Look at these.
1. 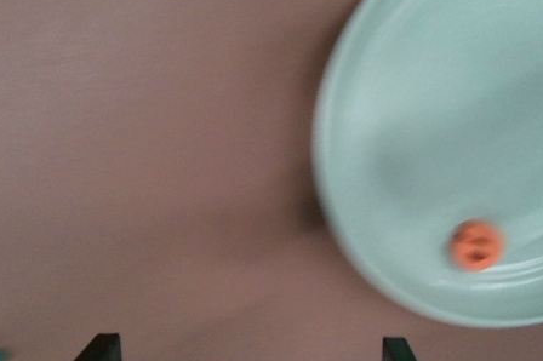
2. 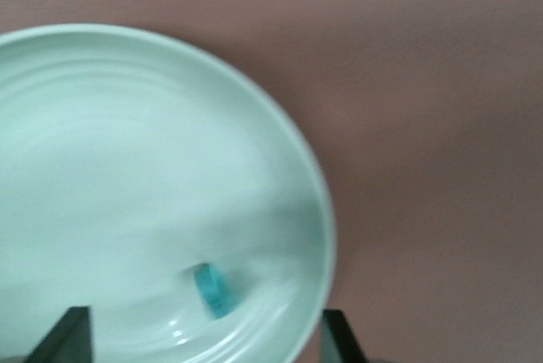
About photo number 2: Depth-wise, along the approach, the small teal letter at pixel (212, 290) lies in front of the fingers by 0.05 m.
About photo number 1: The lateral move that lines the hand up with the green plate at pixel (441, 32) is 0.08 m right.
